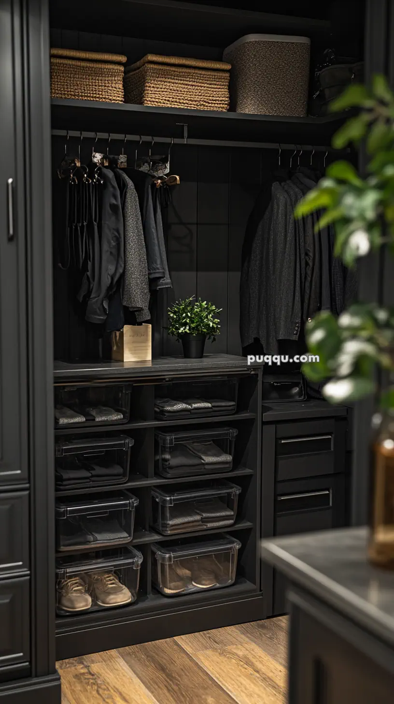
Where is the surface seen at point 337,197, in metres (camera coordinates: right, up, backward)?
(0.20, 0.23, -1.06)

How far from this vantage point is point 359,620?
0.98 metres

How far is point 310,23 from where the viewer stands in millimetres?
3086

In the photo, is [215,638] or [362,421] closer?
[362,421]

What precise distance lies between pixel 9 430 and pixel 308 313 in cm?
152

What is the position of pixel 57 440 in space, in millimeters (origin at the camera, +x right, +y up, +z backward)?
(-552, -348, -2869)

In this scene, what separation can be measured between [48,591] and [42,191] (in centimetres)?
138

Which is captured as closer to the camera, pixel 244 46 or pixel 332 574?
pixel 332 574

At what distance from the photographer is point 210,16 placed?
2914mm

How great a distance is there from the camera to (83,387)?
2891mm

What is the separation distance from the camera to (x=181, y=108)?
2.94m

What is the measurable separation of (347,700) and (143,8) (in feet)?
8.47

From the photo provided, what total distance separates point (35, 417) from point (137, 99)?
142 centimetres

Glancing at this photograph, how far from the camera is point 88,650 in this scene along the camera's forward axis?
2898mm

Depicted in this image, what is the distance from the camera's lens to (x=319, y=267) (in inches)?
131

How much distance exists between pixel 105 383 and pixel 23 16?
1325mm

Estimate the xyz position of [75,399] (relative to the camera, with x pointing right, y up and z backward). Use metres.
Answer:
(-0.49, -0.19, -2.91)

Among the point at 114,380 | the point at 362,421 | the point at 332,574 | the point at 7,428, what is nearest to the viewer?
the point at 332,574

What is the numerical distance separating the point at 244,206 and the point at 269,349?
75 centimetres

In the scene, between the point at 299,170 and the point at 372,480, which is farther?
the point at 299,170

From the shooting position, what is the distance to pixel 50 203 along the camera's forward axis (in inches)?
96.5

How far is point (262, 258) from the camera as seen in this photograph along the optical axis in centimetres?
338

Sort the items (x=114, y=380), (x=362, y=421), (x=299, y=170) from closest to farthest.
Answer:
(x=362, y=421), (x=114, y=380), (x=299, y=170)
